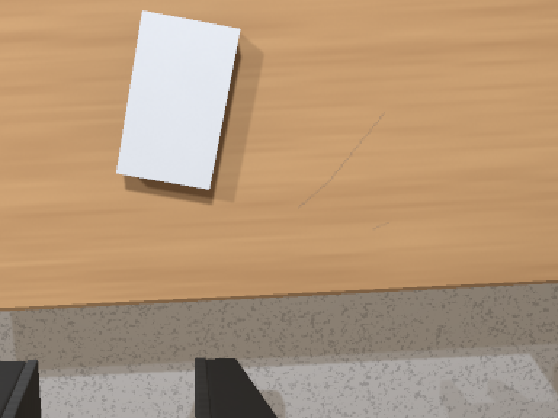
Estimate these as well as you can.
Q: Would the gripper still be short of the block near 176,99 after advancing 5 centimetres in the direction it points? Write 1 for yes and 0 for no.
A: 1
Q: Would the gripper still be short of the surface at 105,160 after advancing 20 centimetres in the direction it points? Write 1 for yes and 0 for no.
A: 0
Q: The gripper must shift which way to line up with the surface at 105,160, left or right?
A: left
